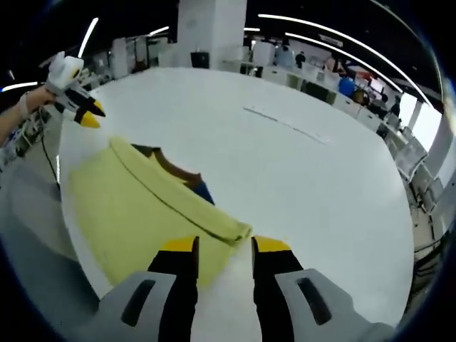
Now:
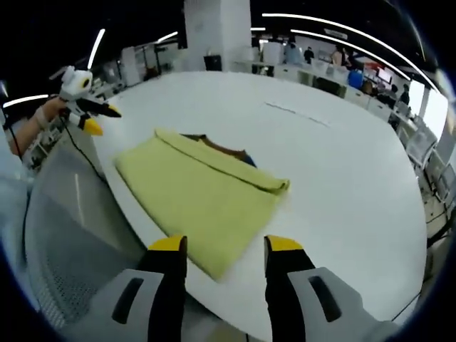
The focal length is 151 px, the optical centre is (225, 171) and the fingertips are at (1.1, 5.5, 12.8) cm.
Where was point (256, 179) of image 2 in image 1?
[208, 222]
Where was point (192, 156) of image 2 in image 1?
[137, 178]
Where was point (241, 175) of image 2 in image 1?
[190, 215]
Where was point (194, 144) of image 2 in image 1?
[143, 162]
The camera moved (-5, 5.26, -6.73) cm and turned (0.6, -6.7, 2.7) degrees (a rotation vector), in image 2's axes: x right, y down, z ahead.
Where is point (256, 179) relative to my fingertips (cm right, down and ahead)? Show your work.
In image 1: (208, 222)
Lens distortion: small
With the camera's turn undone = (208, 222) rotated by (-0.6, 6.7, -2.7) degrees = (228, 224)
Disparity in y = 224 - 179 = 45 px
Pixels from centre = 224 - 171 = 53 px
Depth = (focal length × move down - pixels from centre × move ahead) / disparity = (151 × 5.26 - 53 × (-6.73)) / 45 = (794.26 - (-356.69)) / 45 = 1150.95 / 45 = 25.6 cm
Right of the camera ≈ 5.4 cm
Down from the camera ≈ 1.3 cm
Offset = (right, down, depth) - fingertips = (5.4, 1.3, 25.6) - (1.1, 5.5, 12.8) = (4.3, -4.2, 12.8) cm
Is that point where the fingertips would close? no
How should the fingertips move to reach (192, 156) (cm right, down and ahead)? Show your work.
In image 1: (137, 178)
Lens distortion: too large to triangulate
Depth ≈ 31.0 cm
Right of the camera ≈ -7.0 cm
Down from the camera ≈ -3.1 cm
Offset = (right, down, depth) - fingertips = (-7.0, -3.1, 31.0) - (1.1, 5.5, 12.8) = (-8.1, -8.6, 18.2) cm
Is that point where the fingertips would close? no
